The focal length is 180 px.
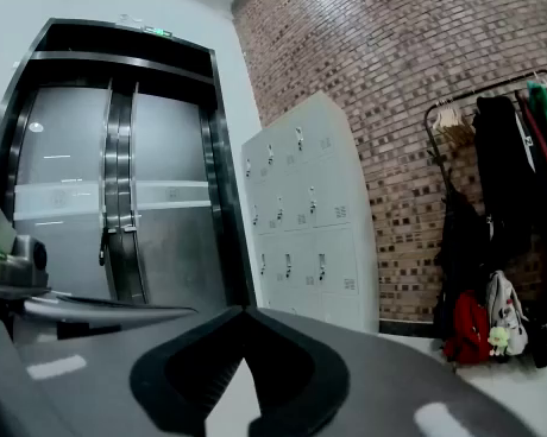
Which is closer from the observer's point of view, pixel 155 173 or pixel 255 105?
pixel 155 173

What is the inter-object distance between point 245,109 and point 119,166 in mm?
1454

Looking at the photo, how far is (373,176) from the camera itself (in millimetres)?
1300

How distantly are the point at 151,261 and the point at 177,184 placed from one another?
687mm

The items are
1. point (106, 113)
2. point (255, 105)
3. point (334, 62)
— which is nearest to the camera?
point (106, 113)

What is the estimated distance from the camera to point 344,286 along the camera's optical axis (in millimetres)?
1088

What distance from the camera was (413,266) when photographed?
1137 millimetres

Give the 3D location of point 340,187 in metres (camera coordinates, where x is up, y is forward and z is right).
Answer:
(0.191, 1.072, 0.411)

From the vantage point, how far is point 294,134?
1.258 meters

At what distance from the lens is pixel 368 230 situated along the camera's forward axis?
1.207 m

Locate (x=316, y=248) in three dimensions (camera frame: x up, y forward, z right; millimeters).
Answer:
(-205, 1214, 297)

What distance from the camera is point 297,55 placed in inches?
61.56

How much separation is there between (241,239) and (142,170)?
102.8cm

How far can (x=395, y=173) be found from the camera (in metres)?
1.190

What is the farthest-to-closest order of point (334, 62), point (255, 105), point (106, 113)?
point (255, 105) → point (334, 62) → point (106, 113)

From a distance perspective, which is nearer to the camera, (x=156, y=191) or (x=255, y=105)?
(x=156, y=191)

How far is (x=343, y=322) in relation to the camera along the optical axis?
1092 millimetres

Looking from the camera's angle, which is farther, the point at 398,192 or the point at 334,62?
the point at 334,62

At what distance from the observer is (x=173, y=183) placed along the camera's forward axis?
138.0 centimetres

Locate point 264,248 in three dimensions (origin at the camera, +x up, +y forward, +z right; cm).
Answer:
(-26.6, 156.2, -7.6)

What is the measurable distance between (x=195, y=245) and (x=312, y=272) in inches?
38.48

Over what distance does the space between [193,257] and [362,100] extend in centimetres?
191.8

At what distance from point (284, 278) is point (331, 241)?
1.703 ft
